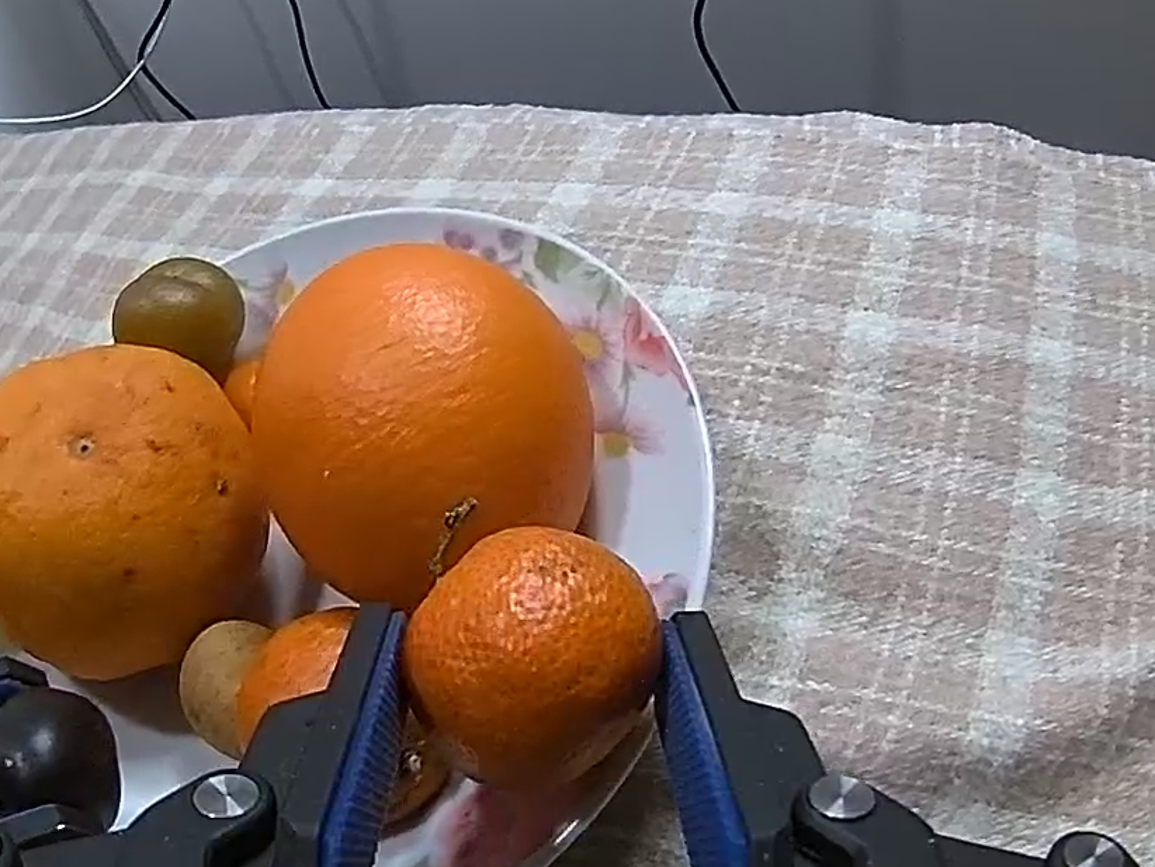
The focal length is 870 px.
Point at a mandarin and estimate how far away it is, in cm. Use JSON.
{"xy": [531, 651], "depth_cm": 10.2}
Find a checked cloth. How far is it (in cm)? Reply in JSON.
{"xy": [1079, 441], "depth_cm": 16.6}
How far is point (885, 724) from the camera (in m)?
0.145
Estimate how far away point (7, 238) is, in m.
0.349
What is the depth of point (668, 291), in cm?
22.3
